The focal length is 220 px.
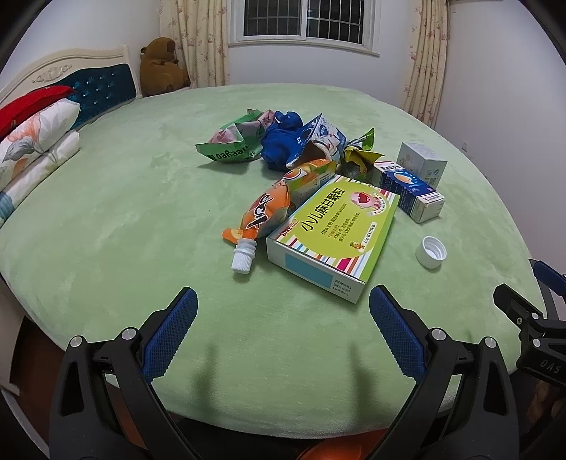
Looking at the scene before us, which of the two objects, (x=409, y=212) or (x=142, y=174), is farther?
(x=142, y=174)

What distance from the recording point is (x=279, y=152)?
11.13 inches

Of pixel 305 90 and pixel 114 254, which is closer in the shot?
pixel 114 254

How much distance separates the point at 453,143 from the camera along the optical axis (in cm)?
152.7

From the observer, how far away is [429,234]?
21.9cm

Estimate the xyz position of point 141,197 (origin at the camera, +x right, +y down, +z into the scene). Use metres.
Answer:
(-0.215, -0.050, 0.273)

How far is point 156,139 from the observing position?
1.583 feet

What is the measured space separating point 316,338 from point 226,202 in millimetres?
186

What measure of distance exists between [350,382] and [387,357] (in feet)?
0.113

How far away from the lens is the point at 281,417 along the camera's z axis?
0.103 meters

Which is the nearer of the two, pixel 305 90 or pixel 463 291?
pixel 463 291

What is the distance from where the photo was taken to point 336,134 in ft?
0.890

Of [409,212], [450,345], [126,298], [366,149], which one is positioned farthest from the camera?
[366,149]

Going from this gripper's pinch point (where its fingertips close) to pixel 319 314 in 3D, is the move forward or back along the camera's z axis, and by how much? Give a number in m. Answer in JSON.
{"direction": "forward", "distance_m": 0.027}

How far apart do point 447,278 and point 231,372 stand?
8.45 inches

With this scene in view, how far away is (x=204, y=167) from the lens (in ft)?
1.084

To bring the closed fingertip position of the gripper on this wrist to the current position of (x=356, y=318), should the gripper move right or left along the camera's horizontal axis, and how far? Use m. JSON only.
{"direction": "right", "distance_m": 0.056}

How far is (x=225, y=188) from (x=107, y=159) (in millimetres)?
442

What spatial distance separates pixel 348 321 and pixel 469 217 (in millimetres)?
273

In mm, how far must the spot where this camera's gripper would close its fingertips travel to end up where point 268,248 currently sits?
54

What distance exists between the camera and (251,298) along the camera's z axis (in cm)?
16.6

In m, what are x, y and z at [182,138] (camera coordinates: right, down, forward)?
(-0.252, -0.226, 0.459)

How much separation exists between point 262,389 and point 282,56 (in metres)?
2.359

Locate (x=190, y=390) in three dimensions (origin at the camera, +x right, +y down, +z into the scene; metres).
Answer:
(-0.066, 0.111, 0.110)

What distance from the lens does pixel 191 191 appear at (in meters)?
0.278

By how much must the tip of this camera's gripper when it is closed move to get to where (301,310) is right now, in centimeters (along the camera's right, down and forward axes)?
(1.3, 2.7, 2.9)

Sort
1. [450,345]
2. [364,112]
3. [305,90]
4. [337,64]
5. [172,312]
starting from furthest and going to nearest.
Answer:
[337,64] → [305,90] → [364,112] → [172,312] → [450,345]
